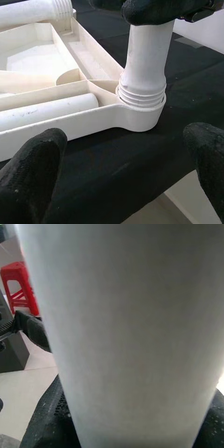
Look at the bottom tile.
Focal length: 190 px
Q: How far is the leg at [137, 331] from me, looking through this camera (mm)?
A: 43
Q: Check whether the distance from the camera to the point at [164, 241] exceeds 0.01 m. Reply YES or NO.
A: YES
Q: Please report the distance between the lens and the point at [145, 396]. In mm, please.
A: 53
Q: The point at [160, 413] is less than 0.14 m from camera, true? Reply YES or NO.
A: YES
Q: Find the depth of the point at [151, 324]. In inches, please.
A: 1.7
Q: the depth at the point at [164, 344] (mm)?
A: 45
